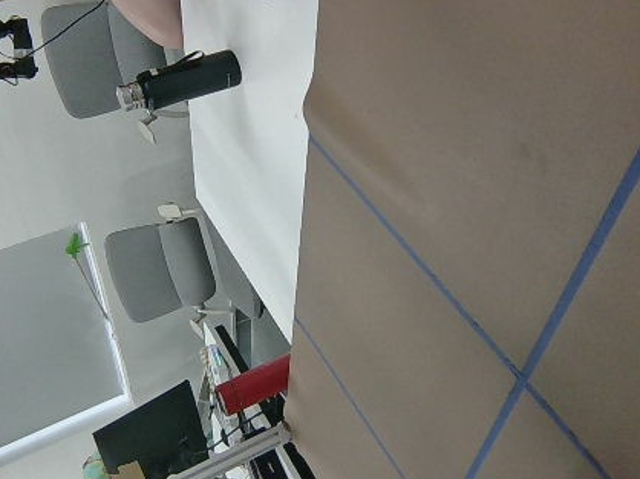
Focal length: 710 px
Q: Give the range difference of the surface at (236, 245) relative to the surface at (584, 14).
A: approx. 1.256 meters
Q: i need the depth for the surface at (282, 198)
A: approx. 1.355 meters
Q: Estimate depth: the surface at (412, 334).
A: approx. 0.861 meters
Q: Guess how far the surface at (408, 308) is from the lens.
A: approx. 0.844 meters
Q: What's nearer the camera in this picture, the surface at (535, 84) or the surface at (449, 375)?
A: the surface at (535, 84)
Q: I'm wondering how far the surface at (412, 334) is from the surface at (236, 245).
A: approx. 0.931 meters
Q: So how far is the surface at (535, 84) from the surface at (282, 198)?
A: approx. 0.851 meters
